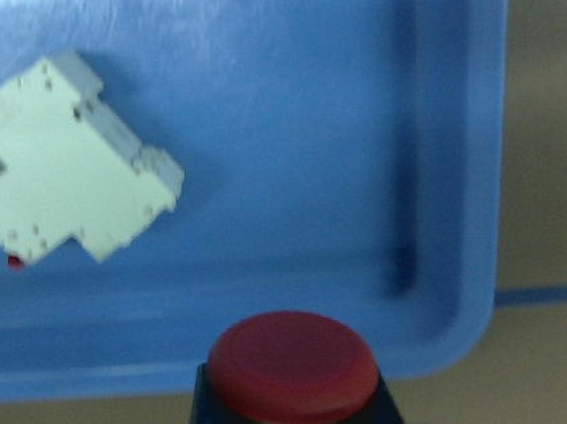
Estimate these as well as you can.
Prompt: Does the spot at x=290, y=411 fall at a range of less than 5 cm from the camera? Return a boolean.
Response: false

